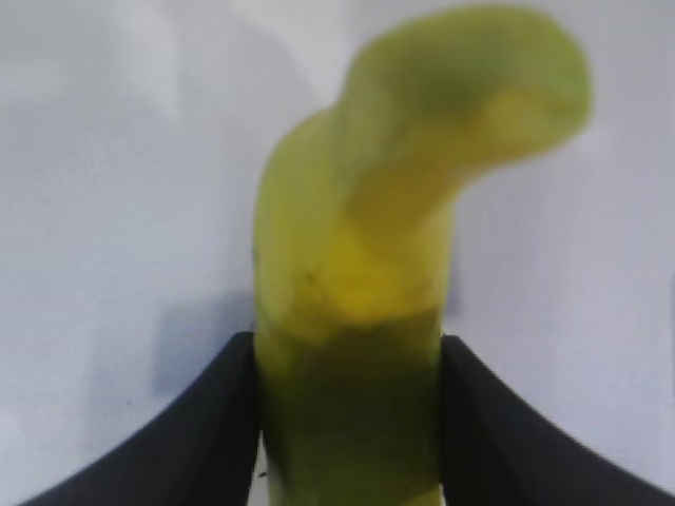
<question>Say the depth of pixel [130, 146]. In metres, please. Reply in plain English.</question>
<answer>Pixel [130, 146] lies at roughly 0.124 metres from the camera.</answer>
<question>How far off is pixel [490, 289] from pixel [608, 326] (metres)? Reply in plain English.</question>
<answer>The real-world distance between pixel [608, 326] and pixel [490, 289] is approximately 0.035 metres.</answer>
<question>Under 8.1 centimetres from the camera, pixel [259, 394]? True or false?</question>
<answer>False</answer>
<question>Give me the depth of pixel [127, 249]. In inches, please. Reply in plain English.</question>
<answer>Pixel [127, 249] appears at a camera distance of 4.9 inches.</answer>
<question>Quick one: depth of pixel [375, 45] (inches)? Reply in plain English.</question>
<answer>Looking through the camera, pixel [375, 45] is about 5.1 inches away.</answer>
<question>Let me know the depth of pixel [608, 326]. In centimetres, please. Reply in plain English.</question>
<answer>The distance from the camera to pixel [608, 326] is 14.4 centimetres.</answer>
